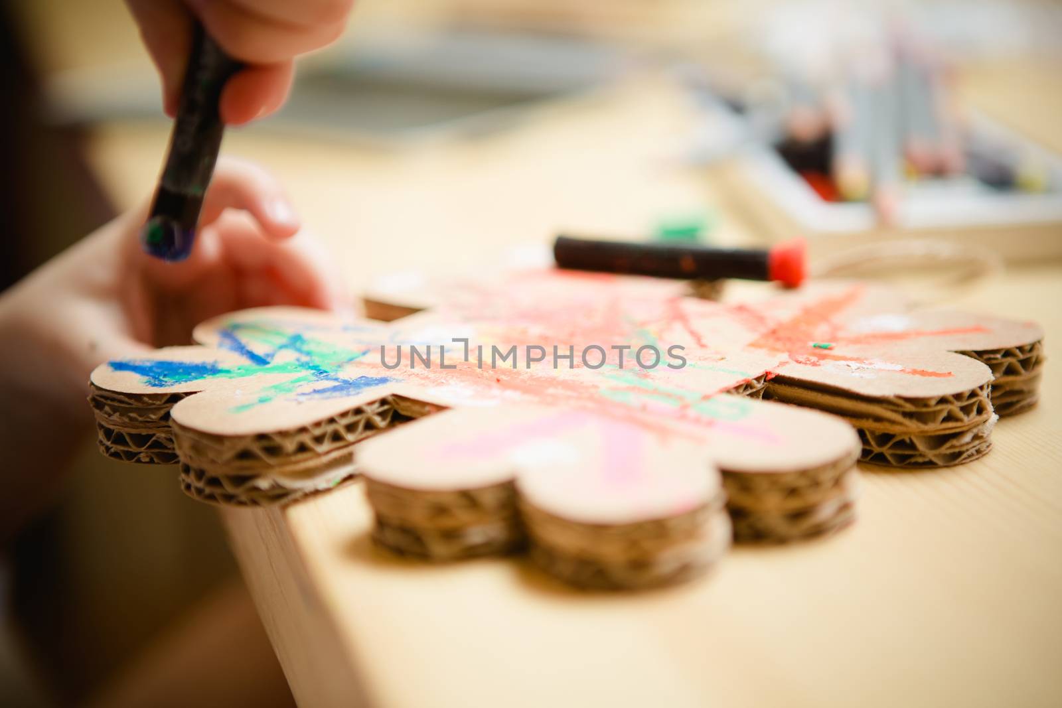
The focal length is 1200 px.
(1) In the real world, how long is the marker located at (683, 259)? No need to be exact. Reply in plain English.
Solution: I make the marker located at (683, 259) about 3 inches.
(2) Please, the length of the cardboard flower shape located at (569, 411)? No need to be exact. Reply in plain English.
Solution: About 9 inches.
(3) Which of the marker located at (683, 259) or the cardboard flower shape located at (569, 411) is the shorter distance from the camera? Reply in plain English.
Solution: The cardboard flower shape is the nearer one.
